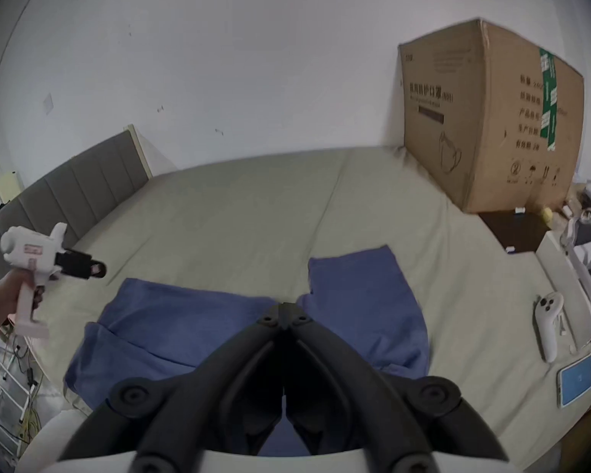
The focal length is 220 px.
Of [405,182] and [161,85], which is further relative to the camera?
[161,85]

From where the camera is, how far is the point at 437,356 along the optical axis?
0.244 meters

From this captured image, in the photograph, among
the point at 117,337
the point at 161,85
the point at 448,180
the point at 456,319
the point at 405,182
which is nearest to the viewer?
the point at 456,319

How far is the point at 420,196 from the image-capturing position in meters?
0.558

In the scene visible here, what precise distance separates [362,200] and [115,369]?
2.281 ft

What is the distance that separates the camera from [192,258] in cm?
48.3

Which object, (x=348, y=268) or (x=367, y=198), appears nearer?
(x=348, y=268)

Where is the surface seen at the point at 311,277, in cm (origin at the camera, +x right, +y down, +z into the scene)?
(2.9, 7.6, 39.2)

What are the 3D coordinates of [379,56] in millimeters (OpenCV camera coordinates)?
(392, -776, 686)

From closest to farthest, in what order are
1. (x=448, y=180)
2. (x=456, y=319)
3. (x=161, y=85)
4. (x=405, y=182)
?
(x=456, y=319) → (x=448, y=180) → (x=405, y=182) → (x=161, y=85)

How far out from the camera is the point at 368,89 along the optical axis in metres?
0.795

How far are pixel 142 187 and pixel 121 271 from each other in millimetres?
823

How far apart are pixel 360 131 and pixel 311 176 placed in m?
0.426

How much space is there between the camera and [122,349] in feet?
0.941

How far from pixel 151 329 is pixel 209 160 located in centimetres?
100.3

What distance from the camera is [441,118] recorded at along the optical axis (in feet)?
1.690

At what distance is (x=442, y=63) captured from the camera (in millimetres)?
392

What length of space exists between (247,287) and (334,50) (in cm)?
98.3

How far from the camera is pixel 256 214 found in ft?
1.958

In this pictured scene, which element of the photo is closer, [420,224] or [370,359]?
[370,359]

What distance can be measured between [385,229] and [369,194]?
163 millimetres

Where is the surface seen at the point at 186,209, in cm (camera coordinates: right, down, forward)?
(-38.1, -8.9, 69.4)

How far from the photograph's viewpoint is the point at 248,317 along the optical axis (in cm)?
34.3
